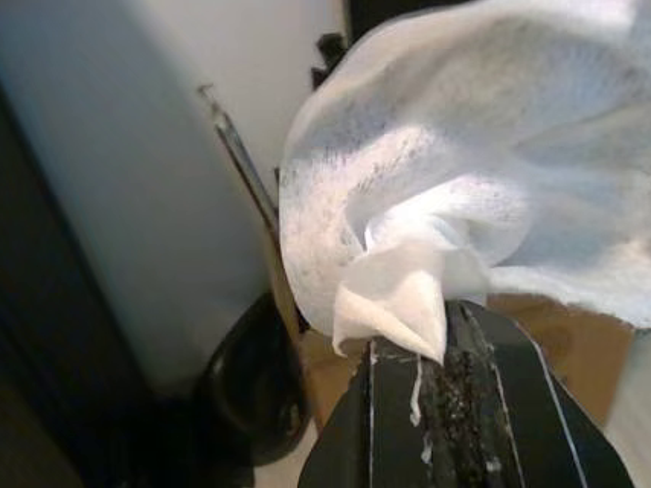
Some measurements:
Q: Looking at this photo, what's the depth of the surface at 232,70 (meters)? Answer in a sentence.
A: From the lens, the surface at 232,70 is about 0.829 meters away.
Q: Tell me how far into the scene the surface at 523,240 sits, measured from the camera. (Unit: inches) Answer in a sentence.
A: Along the camera's viewing axis, the surface at 523,240 is 4.0 inches out.
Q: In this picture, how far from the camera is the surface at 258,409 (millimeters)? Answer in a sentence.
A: The distance from the camera to the surface at 258,409 is 886 millimeters.
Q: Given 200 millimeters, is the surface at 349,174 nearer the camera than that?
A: yep
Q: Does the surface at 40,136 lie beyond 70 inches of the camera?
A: nope
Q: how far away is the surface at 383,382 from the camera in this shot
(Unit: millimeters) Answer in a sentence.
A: The distance between the lens and the surface at 383,382 is 77 millimeters.
